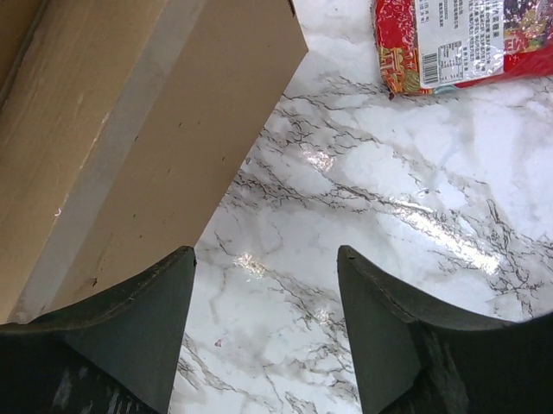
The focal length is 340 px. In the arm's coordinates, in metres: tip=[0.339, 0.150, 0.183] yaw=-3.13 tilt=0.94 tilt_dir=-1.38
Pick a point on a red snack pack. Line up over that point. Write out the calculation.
Red snack pack: pixel (438, 47)
Spot straight below the gripper: (317, 238)
Offset right in the image ~ 0.105 m
Offset up in the image ~ 0.153 m
Image right, in the arm's axes = (cos(yaw), sin(yaw)) = (cos(-3.13), sin(-3.13)) = (-1.000, -0.012)
Image up, in the arm's axes = (-sin(yaw), cos(yaw)) = (0.012, -1.000)
Move = offset right * image right + offset up * image up = 0.105 * (-1.000, -0.012) + 0.153 * (0.012, -1.000) = (-0.103, -0.154) m
New position = tip + move = (0.339, 0.150) + (-0.103, -0.154) = (0.236, -0.004) m
Length of the move = sqrt((-0.103)**2 + (-0.154)**2) = 0.185 m
Lined up already (within 0.02 m)? 0.185 >= 0.02, so no
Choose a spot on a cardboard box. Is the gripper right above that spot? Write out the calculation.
Cardboard box: pixel (141, 101)
Spot straight below the gripper: (317, 238)
Offset right in the image ~ -0.063 m
Offset up in the image ~ 0.075 m
Image right, in the arm's axes = (cos(yaw), sin(yaw)) = (cos(-3.13), sin(-3.13)) = (-1.000, -0.012)
Image up, in the arm's axes = (-sin(yaw), cos(yaw)) = (0.012, -1.000)
Move = offset right * image right + offset up * image up = -0.063 * (-1.000, -0.012) + 0.075 * (0.012, -1.000) = (0.064, -0.074) m
New position = tip + move = (0.339, 0.150) + (0.064, -0.074) = (0.403, 0.076) m
Length of the move = sqrt(0.064**2 + (-0.074)**2) = 0.098 m
Lined up (within 0.02 m)? 0.098 >= 0.02, so no
